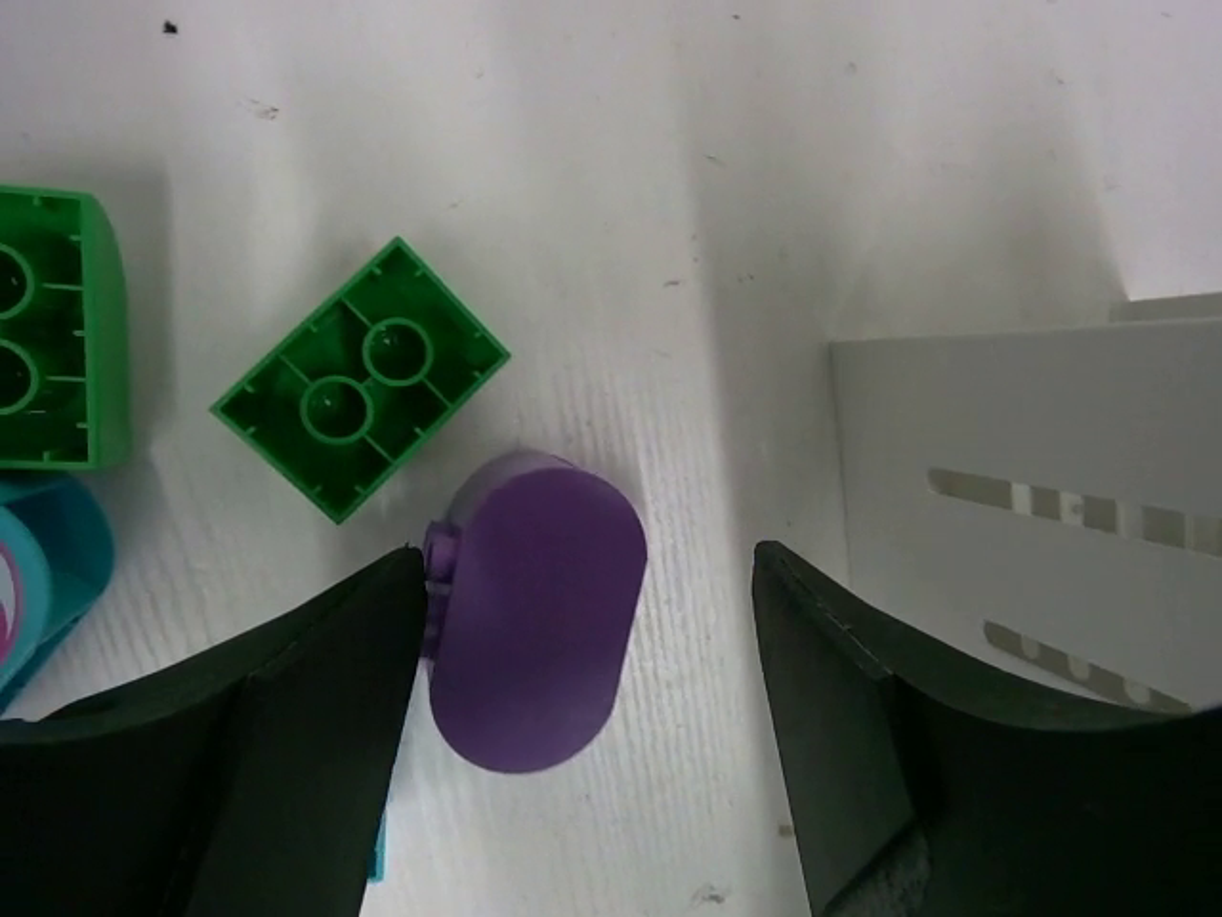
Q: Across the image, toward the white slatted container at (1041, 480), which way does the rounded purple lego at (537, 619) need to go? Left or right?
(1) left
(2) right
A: 2
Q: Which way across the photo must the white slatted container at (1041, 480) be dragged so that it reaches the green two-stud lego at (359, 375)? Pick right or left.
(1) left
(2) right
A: 1
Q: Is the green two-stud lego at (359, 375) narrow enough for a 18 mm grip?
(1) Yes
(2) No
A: 2
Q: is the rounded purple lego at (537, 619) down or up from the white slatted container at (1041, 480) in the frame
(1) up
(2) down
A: 2
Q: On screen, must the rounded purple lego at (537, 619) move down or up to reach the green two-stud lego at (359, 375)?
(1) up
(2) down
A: 1
